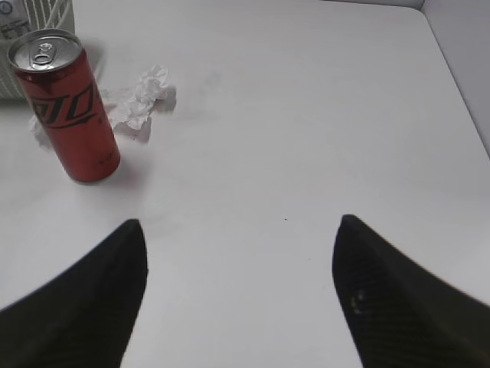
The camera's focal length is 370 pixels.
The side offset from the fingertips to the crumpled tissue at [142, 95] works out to 11 centimeters to the left.
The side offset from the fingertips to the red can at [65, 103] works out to 14 centimeters to the left.
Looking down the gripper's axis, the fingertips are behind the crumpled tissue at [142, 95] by 35 centimeters.
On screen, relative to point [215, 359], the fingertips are higher.
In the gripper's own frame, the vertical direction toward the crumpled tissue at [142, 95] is down.
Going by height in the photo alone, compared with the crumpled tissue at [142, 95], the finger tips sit lower.
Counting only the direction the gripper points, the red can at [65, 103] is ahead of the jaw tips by 20 centimeters.
